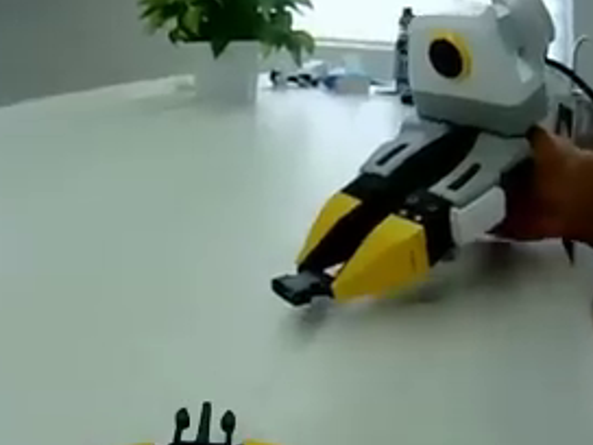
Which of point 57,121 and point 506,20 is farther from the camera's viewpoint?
point 57,121

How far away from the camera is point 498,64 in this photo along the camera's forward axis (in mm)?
218

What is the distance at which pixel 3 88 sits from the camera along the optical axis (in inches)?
111.21

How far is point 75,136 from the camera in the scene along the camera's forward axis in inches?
23.29

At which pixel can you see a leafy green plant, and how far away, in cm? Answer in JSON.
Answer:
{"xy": [225, 1], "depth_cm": 81.5}

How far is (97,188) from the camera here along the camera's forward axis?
1.238 ft

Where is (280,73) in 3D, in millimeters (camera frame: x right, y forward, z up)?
(-35, 1330, 441)

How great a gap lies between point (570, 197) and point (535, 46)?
0.096 m

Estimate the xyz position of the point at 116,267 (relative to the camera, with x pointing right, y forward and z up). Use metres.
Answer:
(-0.101, 0.247, -0.026)

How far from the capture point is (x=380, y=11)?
2143 mm

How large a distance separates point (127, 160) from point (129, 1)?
2372 millimetres

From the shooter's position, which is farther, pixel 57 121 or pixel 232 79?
pixel 232 79

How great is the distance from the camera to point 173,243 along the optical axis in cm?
28.4

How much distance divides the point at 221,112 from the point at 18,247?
56.7 cm

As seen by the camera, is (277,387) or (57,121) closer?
(277,387)

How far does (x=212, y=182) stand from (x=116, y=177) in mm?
92

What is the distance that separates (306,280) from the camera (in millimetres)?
210

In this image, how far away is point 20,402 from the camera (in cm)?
14.1
